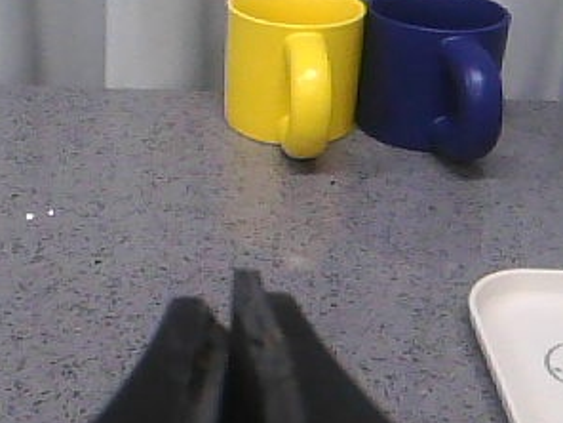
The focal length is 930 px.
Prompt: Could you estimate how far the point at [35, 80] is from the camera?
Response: 0.674 meters

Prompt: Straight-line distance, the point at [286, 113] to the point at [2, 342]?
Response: 0.232 meters

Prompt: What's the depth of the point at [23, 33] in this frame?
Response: 0.653 meters

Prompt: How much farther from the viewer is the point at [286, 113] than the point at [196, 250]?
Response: 0.085 meters

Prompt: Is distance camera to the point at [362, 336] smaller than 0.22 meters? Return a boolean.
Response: False

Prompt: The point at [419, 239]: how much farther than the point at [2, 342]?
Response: 0.095 meters

